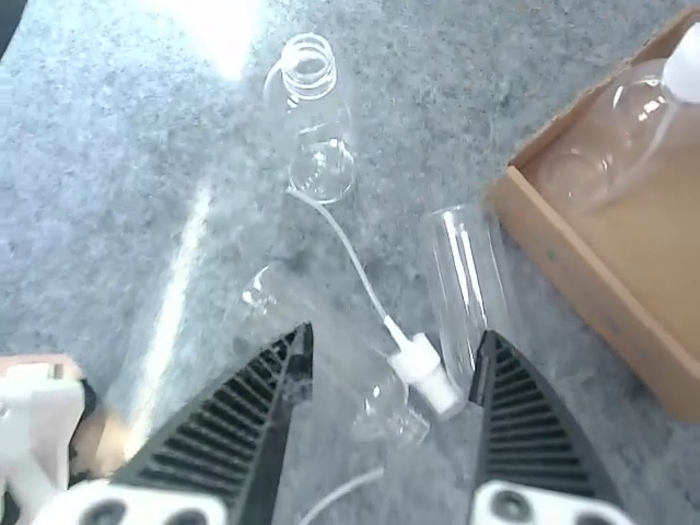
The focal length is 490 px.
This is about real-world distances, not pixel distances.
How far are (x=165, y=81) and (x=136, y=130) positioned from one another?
0.119 ft

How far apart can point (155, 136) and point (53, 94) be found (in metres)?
0.07

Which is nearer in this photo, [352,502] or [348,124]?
[352,502]

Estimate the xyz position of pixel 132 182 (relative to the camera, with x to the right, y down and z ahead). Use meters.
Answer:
(-0.134, -0.048, 0.291)

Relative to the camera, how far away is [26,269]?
280mm

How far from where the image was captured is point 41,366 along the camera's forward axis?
0.26 m

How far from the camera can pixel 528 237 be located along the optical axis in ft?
0.86

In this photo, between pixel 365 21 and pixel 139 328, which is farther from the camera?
pixel 365 21

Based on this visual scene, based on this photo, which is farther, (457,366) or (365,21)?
(365,21)

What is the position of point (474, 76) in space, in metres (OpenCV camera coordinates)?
(0.070, -0.117, 0.307)

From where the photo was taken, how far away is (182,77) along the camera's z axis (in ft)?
1.01

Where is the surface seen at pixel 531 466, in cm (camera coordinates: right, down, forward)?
(2.9, 3.5, 8.5)

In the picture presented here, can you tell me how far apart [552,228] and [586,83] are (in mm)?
128

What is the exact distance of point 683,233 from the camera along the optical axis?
11.14 inches

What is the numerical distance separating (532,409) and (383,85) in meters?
0.25

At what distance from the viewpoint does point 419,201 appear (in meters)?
0.29

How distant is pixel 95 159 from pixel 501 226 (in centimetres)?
24.2

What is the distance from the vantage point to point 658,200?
287mm

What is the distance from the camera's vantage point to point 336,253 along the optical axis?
28.1cm

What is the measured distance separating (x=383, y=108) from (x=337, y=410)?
17.9 centimetres

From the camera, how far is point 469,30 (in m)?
0.31
